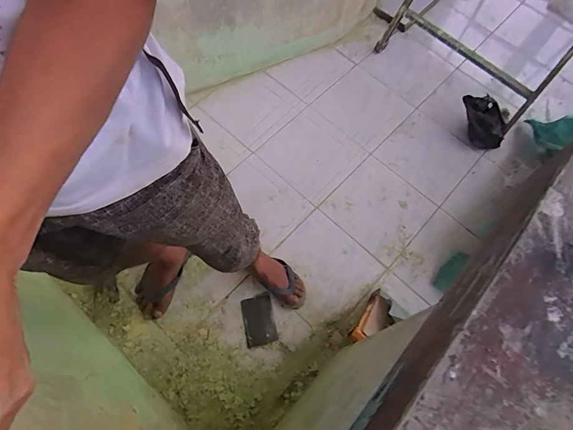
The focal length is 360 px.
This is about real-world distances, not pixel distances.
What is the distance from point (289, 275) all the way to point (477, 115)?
77.8cm

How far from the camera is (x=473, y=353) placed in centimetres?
17.9

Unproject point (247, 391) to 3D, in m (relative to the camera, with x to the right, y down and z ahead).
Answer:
(-0.104, 0.475, 0.978)

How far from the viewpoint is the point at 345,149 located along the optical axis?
51.51 inches

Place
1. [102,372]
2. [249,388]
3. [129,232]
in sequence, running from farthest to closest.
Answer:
[249,388] > [102,372] > [129,232]

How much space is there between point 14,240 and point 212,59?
1.147 metres

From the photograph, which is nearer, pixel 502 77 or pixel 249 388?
pixel 249 388

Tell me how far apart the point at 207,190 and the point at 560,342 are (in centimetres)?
42.7

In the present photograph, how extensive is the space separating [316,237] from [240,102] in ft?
2.168

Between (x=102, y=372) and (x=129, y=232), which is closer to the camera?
(x=129, y=232)

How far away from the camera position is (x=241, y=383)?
987mm

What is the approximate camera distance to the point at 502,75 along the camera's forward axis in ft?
3.588

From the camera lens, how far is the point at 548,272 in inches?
7.77

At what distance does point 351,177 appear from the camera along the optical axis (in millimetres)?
1247

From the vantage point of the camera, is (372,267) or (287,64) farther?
(287,64)

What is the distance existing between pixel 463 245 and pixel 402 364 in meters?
1.000

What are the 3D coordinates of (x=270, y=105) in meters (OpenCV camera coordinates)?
(-0.061, -0.427, 1.423)

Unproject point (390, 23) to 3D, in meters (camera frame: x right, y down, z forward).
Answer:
(0.411, -0.760, 1.443)

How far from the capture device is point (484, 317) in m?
0.187

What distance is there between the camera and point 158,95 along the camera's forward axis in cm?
41.2

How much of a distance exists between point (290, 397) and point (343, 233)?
0.504 meters

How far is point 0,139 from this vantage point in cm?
22.2

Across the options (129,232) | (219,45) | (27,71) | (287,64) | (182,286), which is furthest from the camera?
(287,64)
